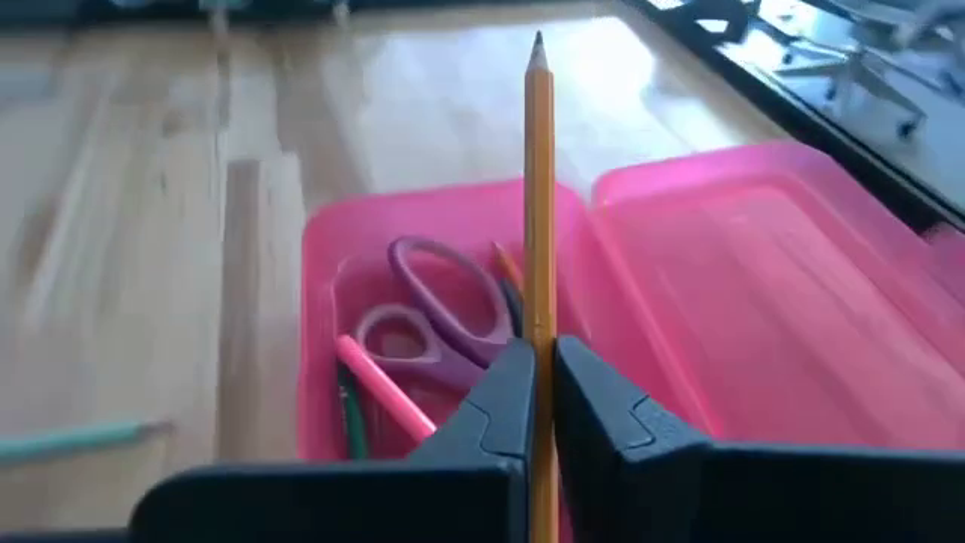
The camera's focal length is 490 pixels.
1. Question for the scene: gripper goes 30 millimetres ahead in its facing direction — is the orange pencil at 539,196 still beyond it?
Nope
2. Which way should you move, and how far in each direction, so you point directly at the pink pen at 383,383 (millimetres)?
Slide 55 millimetres to the left and 59 millimetres down.
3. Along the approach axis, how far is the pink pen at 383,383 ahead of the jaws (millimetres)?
79 millimetres forward.
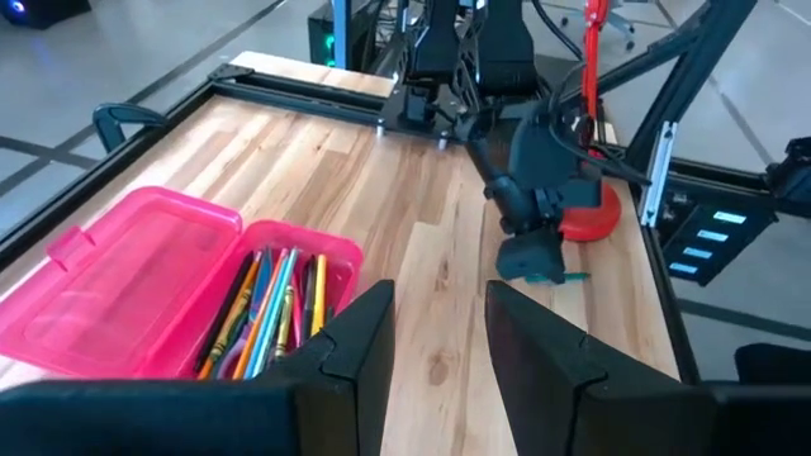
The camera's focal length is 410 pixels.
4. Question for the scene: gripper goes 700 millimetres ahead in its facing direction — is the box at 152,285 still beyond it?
Nope
